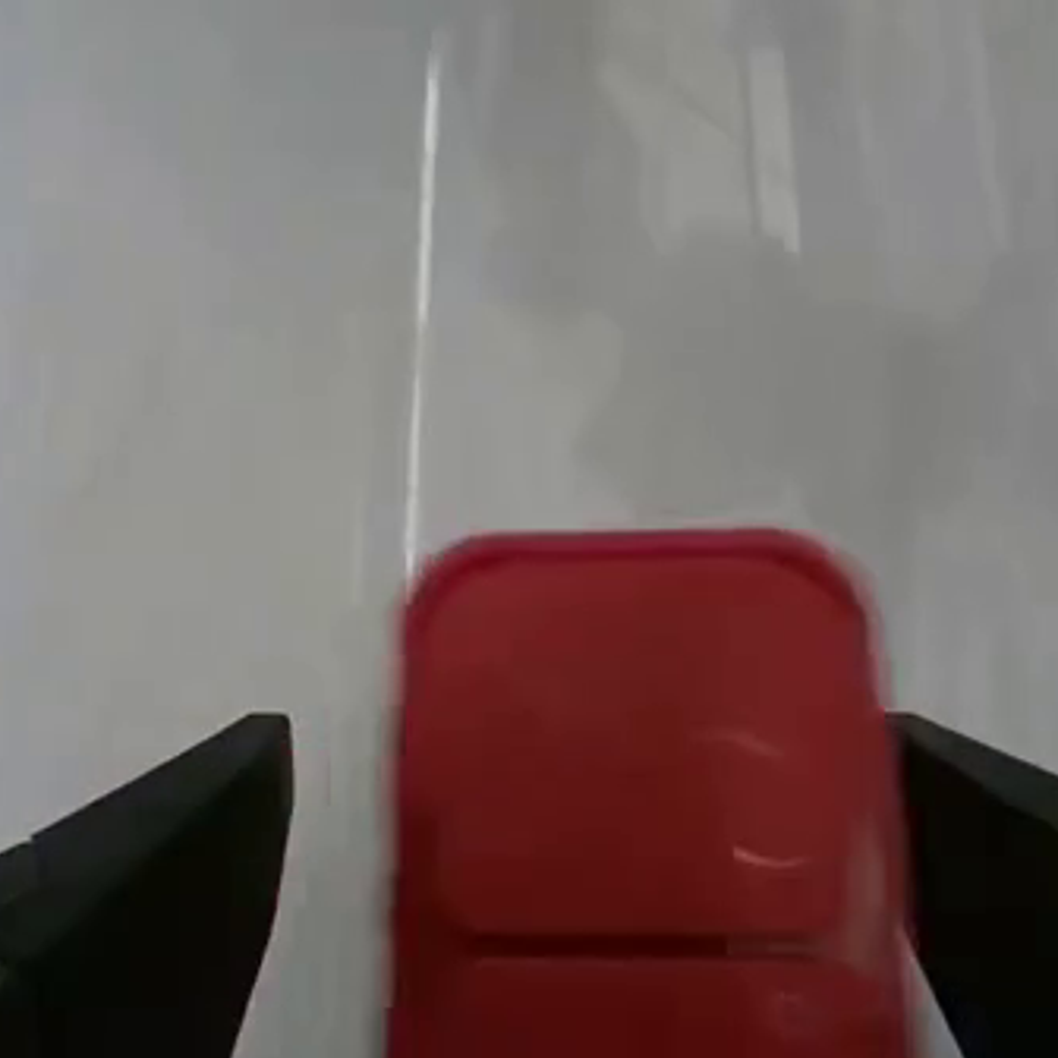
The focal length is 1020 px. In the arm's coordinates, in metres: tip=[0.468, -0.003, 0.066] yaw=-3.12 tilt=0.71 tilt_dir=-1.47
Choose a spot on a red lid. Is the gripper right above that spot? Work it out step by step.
Red lid: at (640, 785)
Going straight down, the gripper lands at: (584, 754)
Offset right in the picture ≈ 0.004 m
Offset up in the picture ≈ -0.006 m
Picture right, in the arm's axes = (cos(yaw), sin(yaw)) = (cos(-3.12), sin(-3.12)) = (-1.000, -0.022)
Picture up, in the arm's axes = (-sin(yaw), cos(yaw)) = (0.022, -1.000)
Move = offset right × picture right + offset up × picture up = 0.004 × (-1.000, -0.022) + (-0.006) × (0.022, -1.000) = (-0.004, 0.006) m
Target = tip + move = (0.468, -0.003) + (-0.004, 0.006) = (0.464, 0.003) m
Distance to move = √((-0.004)² + 0.006²) = 0.007 m
Lined up (within 0.02 m)? 0.007 < 0.02, so yes
